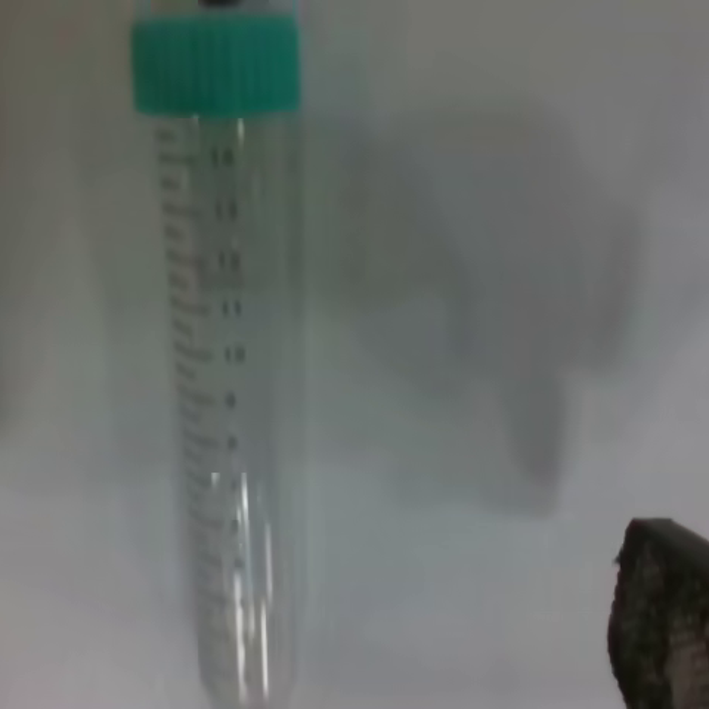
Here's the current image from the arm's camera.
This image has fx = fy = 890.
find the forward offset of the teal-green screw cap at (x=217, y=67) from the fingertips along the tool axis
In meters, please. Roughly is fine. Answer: Close to 0.03 m.
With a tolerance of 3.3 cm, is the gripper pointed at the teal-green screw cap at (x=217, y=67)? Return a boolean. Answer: false
